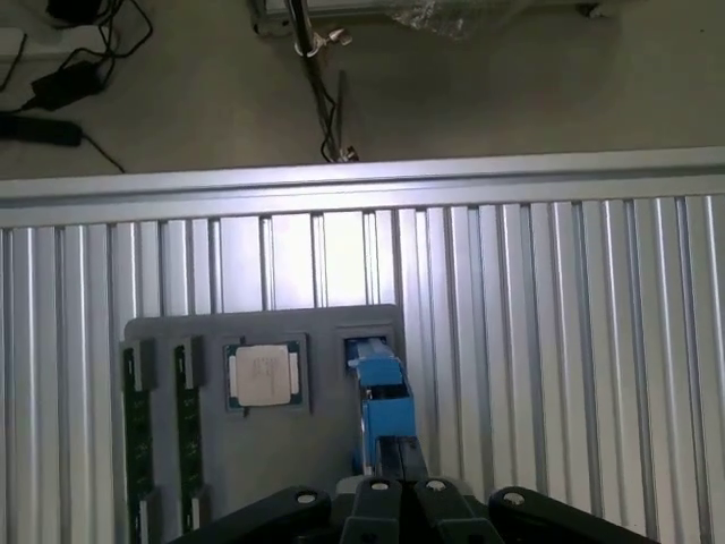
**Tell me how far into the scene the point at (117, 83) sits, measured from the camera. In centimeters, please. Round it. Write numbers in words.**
One hundred twenty centimetres

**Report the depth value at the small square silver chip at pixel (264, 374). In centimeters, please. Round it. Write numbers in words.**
Thirty-one centimetres

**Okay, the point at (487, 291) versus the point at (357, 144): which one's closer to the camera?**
The point at (487, 291)

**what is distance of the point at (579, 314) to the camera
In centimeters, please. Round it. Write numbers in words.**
Thirty-four centimetres

